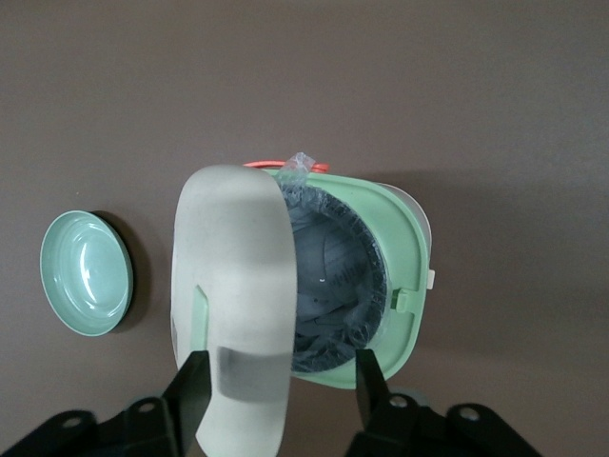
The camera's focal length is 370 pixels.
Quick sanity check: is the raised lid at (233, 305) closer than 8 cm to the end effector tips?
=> yes
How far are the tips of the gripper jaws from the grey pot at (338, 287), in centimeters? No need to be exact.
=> 10 cm
